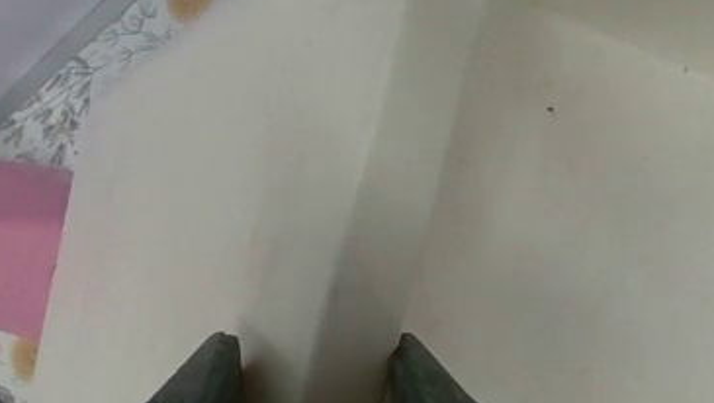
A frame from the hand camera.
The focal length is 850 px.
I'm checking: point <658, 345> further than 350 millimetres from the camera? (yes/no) No.
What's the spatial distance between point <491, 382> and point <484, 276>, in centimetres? 2.0 centimetres.
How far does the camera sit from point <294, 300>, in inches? 5.1 inches.
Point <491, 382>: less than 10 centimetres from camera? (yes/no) No.
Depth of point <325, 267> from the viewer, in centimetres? 12.5 centimetres.
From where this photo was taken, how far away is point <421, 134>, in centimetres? 12.8 centimetres.
